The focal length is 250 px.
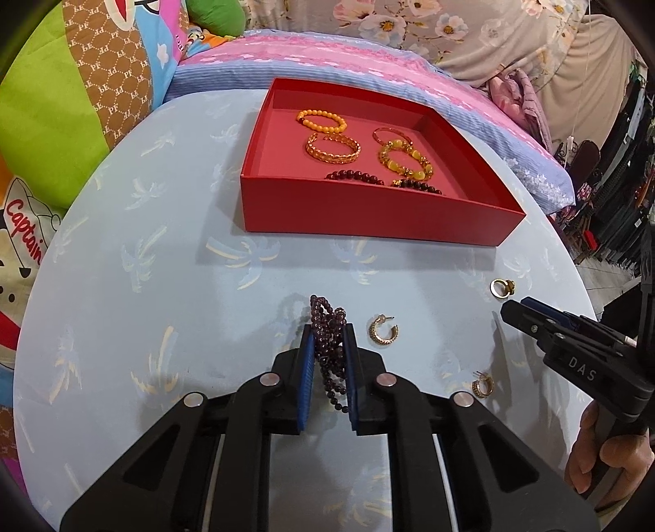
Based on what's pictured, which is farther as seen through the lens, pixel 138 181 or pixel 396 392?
pixel 138 181

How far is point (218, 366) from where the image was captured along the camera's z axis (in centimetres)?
12.0

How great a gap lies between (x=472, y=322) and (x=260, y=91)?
454 mm

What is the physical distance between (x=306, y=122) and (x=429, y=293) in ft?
0.80

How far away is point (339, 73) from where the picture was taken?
39.1 centimetres

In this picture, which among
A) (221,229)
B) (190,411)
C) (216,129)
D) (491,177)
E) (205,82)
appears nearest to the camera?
(190,411)

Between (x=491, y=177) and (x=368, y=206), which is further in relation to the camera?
(x=491, y=177)

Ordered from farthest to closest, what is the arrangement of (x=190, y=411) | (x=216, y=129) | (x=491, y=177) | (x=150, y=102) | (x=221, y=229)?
1. (x=150, y=102)
2. (x=216, y=129)
3. (x=491, y=177)
4. (x=221, y=229)
5. (x=190, y=411)

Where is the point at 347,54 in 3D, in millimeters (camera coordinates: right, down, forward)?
(64, -666, 585)

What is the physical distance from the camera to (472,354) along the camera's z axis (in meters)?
0.15

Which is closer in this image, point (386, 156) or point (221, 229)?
point (221, 229)

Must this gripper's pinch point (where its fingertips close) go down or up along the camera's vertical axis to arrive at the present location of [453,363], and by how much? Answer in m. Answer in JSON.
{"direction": "down", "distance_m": 0.031}

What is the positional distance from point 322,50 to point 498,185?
68.7cm

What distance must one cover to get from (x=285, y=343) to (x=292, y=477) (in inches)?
3.04

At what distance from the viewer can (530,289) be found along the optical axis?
0.651ft

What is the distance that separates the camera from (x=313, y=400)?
12.0 centimetres

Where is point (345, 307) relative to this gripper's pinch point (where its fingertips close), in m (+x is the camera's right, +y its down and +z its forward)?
(0.011, -0.008, 0.025)

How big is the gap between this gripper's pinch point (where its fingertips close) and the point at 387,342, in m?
0.04

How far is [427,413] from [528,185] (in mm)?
757

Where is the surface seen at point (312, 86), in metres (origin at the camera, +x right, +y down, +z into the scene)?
(-0.020, -0.242, 0.278)

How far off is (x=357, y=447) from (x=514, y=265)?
0.23m

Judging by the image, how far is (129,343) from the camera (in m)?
0.11

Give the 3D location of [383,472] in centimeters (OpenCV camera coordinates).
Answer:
(3.1, 11.3, 10.0)

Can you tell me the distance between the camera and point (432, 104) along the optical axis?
43.5cm

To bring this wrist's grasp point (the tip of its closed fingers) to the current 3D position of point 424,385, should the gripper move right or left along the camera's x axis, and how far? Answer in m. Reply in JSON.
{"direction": "right", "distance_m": 0.059}

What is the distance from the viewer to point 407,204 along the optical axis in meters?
0.16

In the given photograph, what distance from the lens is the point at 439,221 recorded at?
17.7 centimetres
